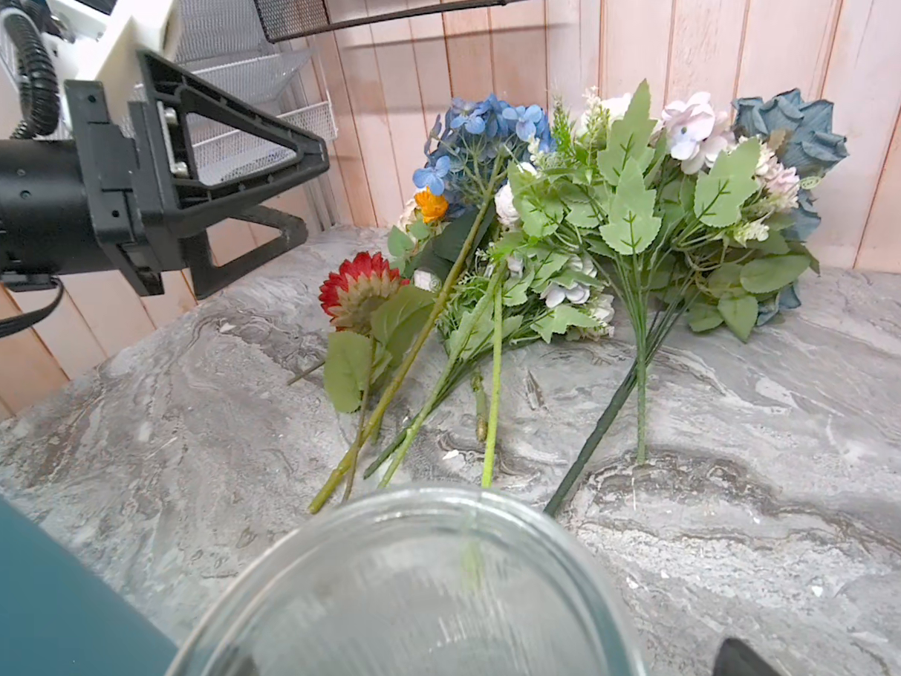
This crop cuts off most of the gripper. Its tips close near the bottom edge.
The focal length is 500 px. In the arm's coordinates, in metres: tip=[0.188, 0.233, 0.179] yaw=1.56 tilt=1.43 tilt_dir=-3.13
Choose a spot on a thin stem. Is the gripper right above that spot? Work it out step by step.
Thin stem: pixel (353, 454)
Spot straight below the gripper: below the image
Offset right in the image ≈ -0.115 m
Offset up in the image ≈ 0.237 m
Image right, in the arm's axes = (cos(yaw), sin(yaw)) = (cos(1.56), sin(1.56)) = (0.011, 1.000)
Image up, in the arm's axes = (-sin(yaw), cos(yaw)) = (-1.000, 0.011)
Move = offset right * image right + offset up * image up = -0.115 * (0.011, 1.000) + 0.237 * (-1.000, 0.011) = (-0.238, -0.112) m
Goal = tip + move = (0.188, 0.233) + (-0.238, -0.112) = (-0.050, 0.121) m
Distance to move = sqrt((-0.238)^2 + (-0.112)^2) = 0.263 m
Lined up (within 0.02 m)? 0.263 >= 0.02, so no
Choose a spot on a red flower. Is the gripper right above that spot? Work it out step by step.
Red flower: pixel (362, 284)
Spot straight below the gripper: below the image
Offset right in the image ≈ -0.117 m
Offset up in the image ≈ 0.401 m
Image right, in the arm's axes = (cos(yaw), sin(yaw)) = (cos(1.56), sin(1.56)) = (0.011, 1.000)
Image up, in the arm's axes = (-sin(yaw), cos(yaw)) = (-1.000, 0.011)
Move = offset right * image right + offset up * image up = -0.117 * (0.011, 1.000) + 0.401 * (-1.000, 0.011) = (-0.402, -0.113) m
Goal = tip + move = (0.188, 0.233) + (-0.402, -0.113) = (-0.214, 0.120) m
Distance to move = sqrt((-0.402)^2 + (-0.113)^2) = 0.418 m
Lined up (within 0.02 m)? 0.418 >= 0.02, so no
